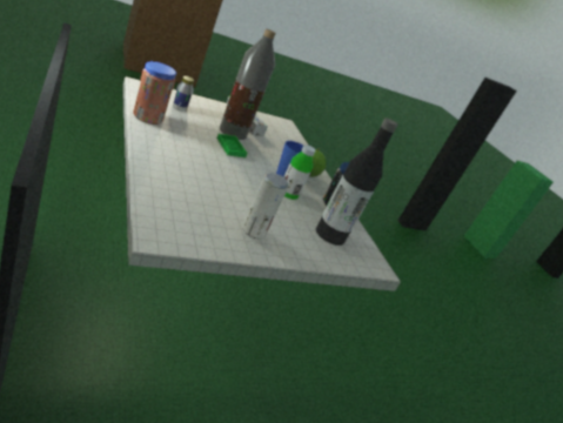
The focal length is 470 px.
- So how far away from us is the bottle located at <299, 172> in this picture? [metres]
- Estimated at 1.14 metres.
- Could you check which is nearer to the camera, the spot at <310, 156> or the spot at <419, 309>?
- The spot at <310, 156> sits closer.
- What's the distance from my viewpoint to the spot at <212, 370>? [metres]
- It's 1.54 metres away.
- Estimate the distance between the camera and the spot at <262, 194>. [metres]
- It's about 0.92 metres away.
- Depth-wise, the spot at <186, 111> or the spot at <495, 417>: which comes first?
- Going with the spot at <186, 111>.
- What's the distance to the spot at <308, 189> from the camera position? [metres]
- About 1.26 metres.
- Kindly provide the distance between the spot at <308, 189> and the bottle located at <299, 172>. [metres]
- Somewhere around 0.13 metres.
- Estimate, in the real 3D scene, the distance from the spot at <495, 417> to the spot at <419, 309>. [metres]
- Estimated: 0.56 metres.
